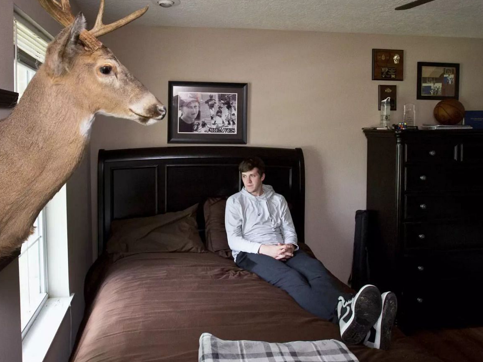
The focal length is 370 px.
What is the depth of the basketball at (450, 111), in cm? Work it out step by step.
Edge pixels: (432, 111), (465, 111)
Real size ≈ 27.9 cm
Apparent size = 465 − 432 = 33 px
Depth = focal length × real size / apparent size = 370 × 27.9 / 33 = 312.8 cm
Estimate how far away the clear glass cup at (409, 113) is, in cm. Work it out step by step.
Edge pixels: (408, 103), (409, 127)
Real size ≈ 22.7 cm
Apparent size = √((409 − 408)² + (127 − 103)²) = 24 px
Depth = focal length × real size / apparent size = 370 × 22.7 / 24 = 350.0 cm
